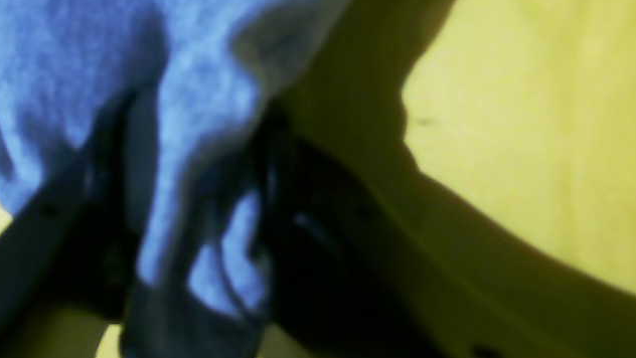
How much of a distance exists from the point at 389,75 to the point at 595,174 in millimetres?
36

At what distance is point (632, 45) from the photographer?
0.311 feet

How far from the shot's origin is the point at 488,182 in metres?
0.104

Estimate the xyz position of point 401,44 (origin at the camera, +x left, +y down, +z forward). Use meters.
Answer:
(-0.014, -0.025, 0.106)

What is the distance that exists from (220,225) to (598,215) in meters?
0.061

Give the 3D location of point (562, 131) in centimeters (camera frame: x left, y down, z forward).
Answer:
(-3.8, -0.8, 10.0)

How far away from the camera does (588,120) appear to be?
9.8 cm

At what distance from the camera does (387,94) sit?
0.354 ft

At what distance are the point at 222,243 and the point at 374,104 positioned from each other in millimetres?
40

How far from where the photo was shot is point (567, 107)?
0.324 ft

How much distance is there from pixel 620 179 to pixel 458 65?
0.100 feet

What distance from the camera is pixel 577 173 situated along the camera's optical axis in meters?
0.100

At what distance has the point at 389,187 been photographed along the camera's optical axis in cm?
11.0

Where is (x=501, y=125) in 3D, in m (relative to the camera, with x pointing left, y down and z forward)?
(-0.030, -0.009, 0.103)

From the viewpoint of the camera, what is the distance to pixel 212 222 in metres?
0.091

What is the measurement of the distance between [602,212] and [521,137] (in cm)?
1.7

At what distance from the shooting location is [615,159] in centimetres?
9.8
